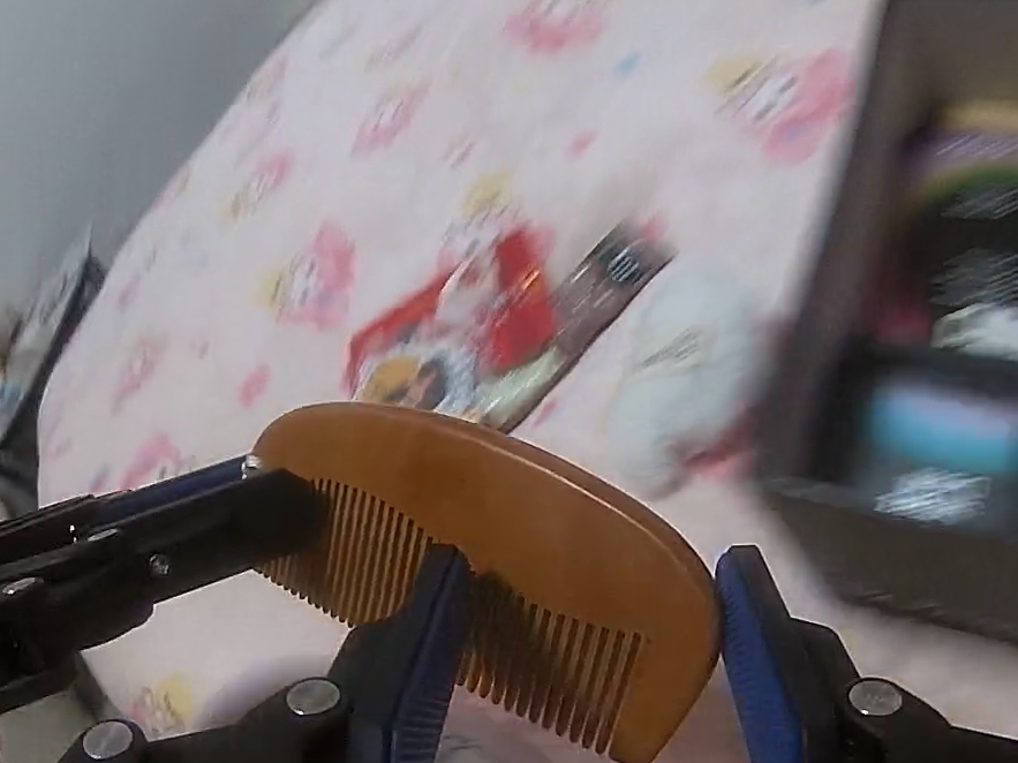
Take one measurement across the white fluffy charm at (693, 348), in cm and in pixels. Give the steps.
True size ≈ 10.0 cm
Edges: (663, 494), (711, 267)
Size in the image = √((711 − 663)² + (494 − 267)²) = 232 px
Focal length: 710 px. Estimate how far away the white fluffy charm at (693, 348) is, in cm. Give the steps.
Depth = focal length × true size / size in the image = 710 × 10.0 / 232 = 30.6 cm
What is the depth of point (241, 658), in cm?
34.1
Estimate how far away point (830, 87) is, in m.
0.36
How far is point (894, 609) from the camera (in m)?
0.22
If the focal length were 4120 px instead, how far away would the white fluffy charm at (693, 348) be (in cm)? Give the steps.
Depth = focal length × true size / size in the image = 4120 × 10.0 / 232 = 177.6 cm
